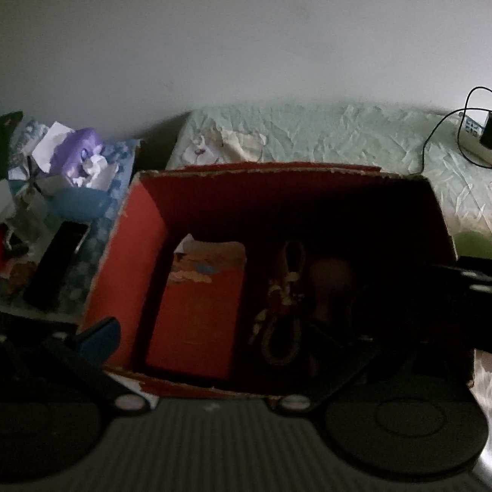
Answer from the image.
Quick check: width of the red packet seen at (193, 335)?

3.1 inches

distance from camera to the red packet seen at (193, 335)?

10.1 inches

What distance is the red cardboard box seen at (368, 217) from the camera at?

10.1 inches

